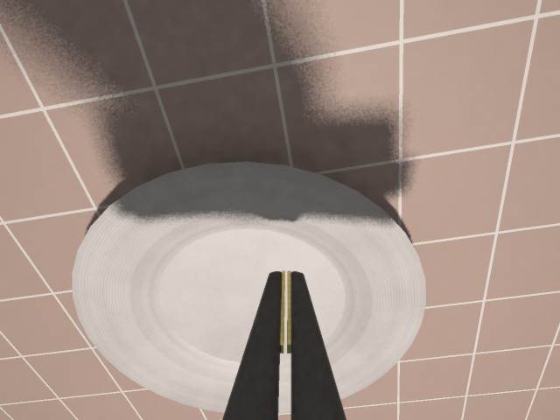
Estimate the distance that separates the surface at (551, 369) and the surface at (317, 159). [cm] About 22.8 cm
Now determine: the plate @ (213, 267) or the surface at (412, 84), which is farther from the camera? The plate @ (213, 267)
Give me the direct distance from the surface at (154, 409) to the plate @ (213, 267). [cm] About 15.3 cm
